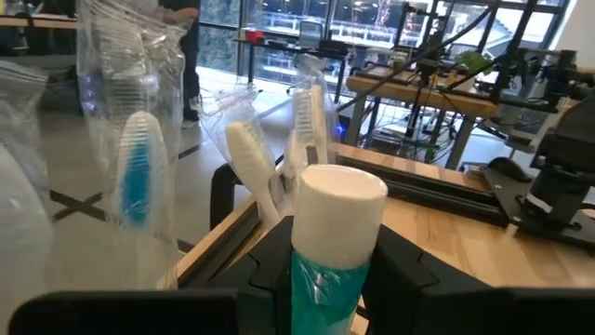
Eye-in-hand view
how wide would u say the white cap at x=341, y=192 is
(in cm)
around 2.2 cm
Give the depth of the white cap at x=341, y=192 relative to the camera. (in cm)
around 7.1 cm
